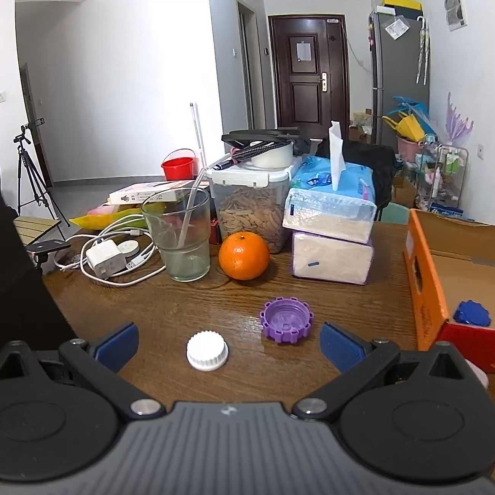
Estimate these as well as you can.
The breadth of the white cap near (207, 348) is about 0.041 m.
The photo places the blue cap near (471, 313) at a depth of 0.243 m.
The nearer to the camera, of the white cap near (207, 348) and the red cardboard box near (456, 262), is the white cap.
